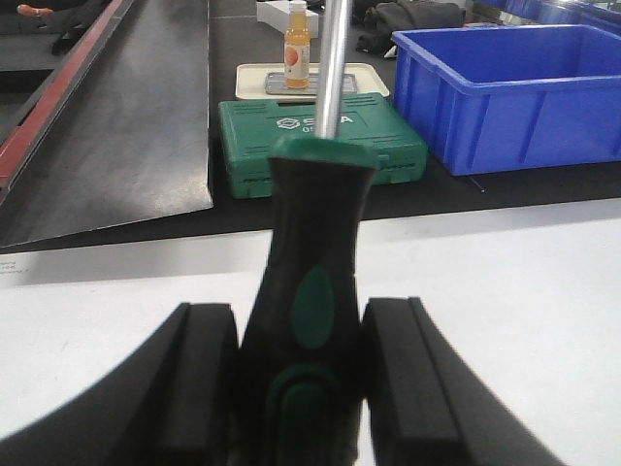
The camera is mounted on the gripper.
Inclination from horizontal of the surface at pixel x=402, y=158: 82 degrees
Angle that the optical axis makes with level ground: 39 degrees
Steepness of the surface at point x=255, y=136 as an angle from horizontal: 1 degree
